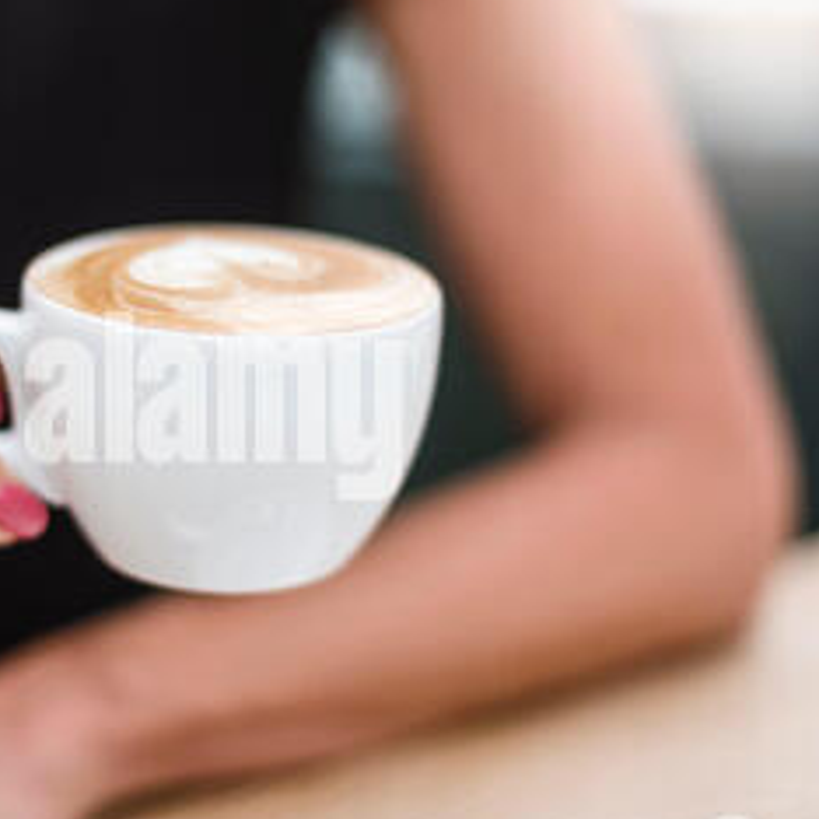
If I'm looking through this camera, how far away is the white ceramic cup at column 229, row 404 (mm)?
468 millimetres.
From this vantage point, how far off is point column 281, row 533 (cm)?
50.2 centimetres.
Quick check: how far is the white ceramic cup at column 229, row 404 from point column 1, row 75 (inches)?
12.9 inches.
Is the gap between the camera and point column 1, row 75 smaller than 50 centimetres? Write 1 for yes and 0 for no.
0
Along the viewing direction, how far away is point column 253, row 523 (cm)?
49.6 centimetres.
